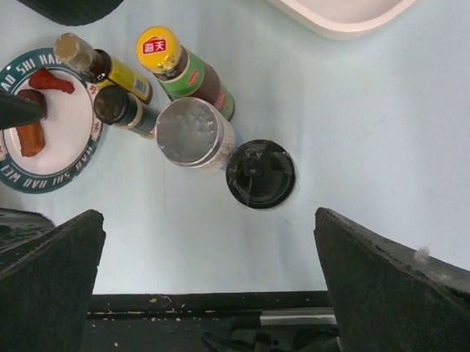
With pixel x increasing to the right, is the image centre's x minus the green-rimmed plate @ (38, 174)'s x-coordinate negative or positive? positive
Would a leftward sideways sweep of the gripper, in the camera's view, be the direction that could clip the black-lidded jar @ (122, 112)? yes
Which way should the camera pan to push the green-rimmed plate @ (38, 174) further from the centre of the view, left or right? right
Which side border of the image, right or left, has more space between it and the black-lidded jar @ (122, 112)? right
